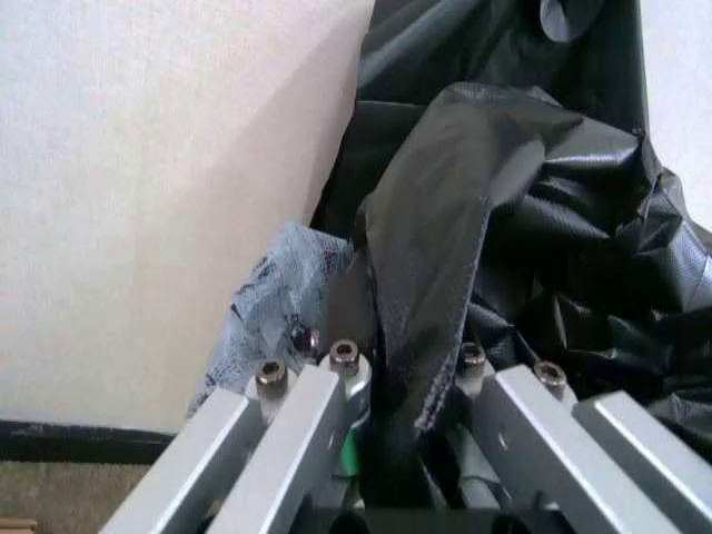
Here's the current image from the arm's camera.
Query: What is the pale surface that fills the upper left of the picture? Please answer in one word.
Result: Wall
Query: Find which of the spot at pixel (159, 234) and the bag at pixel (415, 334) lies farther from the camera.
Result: spot at pixel (159, 234)
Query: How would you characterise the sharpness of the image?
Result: The image is somewhat soft, with limited fine detail.
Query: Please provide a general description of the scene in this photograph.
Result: Metal gripper jaws extend from the bottom of the view towards a large, crumpled black sheet of shiny material. A greyish-blue, patterned piece of crumpled material lies beside it. A pale wall stands behind them, with a dark strip along its base and a brownish floor below.
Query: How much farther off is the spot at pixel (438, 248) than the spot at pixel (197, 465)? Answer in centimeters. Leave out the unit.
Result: 3.4
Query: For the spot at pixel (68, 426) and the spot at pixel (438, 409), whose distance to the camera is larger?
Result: spot at pixel (68, 426)
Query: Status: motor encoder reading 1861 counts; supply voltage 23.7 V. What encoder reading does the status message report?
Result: 1861 counts
